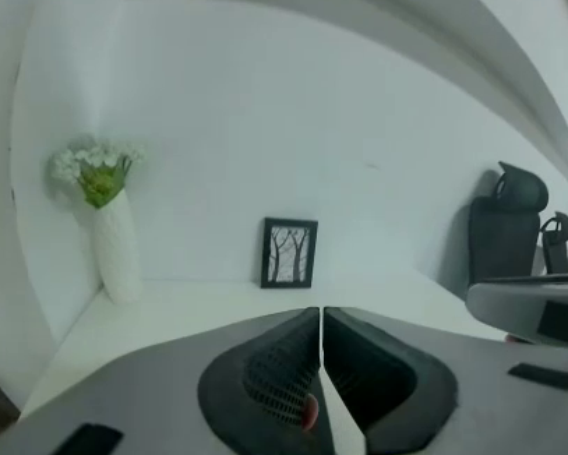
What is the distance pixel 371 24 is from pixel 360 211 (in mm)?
446

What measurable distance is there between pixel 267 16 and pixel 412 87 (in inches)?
14.73

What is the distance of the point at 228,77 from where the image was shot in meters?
0.33

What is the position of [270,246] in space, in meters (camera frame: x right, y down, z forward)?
(-0.029, 0.039, 0.440)

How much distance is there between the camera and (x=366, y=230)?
1.617 feet

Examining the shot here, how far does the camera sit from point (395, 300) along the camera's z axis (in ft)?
1.42

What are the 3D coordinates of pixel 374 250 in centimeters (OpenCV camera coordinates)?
(23.5, 6.4, 51.8)

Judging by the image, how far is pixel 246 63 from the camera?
0.32 m

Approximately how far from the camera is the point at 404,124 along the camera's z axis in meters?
0.42

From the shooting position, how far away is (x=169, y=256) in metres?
0.42

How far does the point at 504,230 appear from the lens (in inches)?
20.37

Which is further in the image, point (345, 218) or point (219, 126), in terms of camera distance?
point (345, 218)

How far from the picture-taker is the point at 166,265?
0.42 m

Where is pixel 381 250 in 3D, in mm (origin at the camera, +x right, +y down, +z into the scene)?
(259, 66, 525)

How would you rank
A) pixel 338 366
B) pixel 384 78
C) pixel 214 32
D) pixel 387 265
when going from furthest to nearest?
pixel 387 265 → pixel 384 78 → pixel 214 32 → pixel 338 366

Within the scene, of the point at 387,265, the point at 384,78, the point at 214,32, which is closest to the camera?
the point at 214,32

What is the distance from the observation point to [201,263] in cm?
43.5

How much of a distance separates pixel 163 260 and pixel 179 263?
1.26 inches

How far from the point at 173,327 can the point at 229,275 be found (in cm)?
15.7

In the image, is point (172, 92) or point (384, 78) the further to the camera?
point (384, 78)

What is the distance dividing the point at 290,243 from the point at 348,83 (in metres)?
0.36

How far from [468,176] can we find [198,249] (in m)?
0.81

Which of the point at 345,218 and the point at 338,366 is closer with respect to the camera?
the point at 338,366
